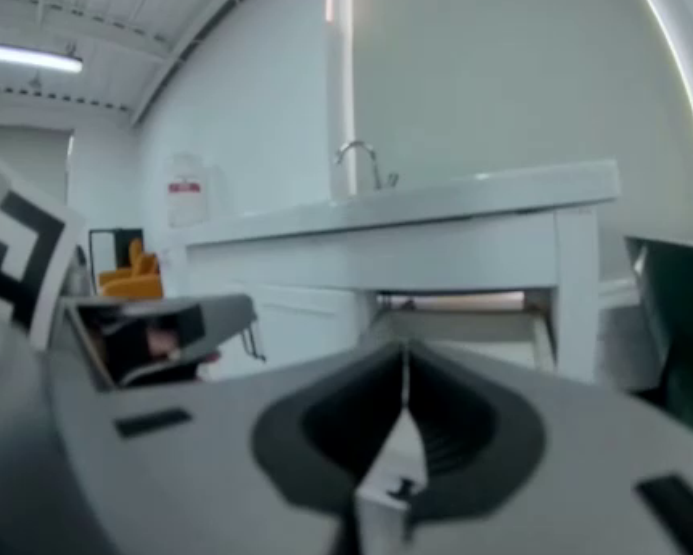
Query: The drawer at pixel (471, 319) closer than the surface at (484, 102)?
A) No B) Yes
Result: B
Query: What's the as-the-crow-flies distance from the surface at (479, 333) to the drawer at pixel (471, 319)?
A) 3 cm B) 5 cm
Result: A
Query: In the actual world, the surface at (528, 106) is how far from the surface at (238, 155)?
A) 32 cm B) 148 cm C) 69 cm D) 315 cm
Result: B
Query: In this picture, how far from the camera is the surface at (528, 106)?
A) 56 cm B) 98 cm C) 172 cm D) 32 cm
Result: A
